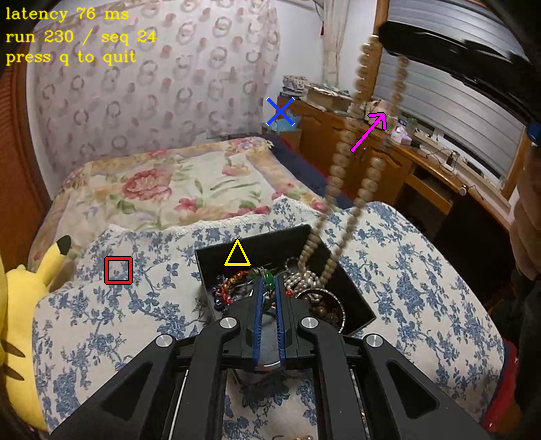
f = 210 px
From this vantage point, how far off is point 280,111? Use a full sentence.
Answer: The camera sees point 280,111 at a depth of 192.3 centimetres.
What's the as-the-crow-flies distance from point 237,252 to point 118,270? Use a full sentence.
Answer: A straight line from point 237,252 to point 118,270 would be 42.2 centimetres long.
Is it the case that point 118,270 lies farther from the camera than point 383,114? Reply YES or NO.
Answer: NO
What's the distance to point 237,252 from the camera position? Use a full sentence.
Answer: Point 237,252 has a depth from the camera of 20.9 centimetres.
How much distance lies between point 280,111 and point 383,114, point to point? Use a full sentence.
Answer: Point 280,111 and point 383,114 are 108.5 centimetres apart.
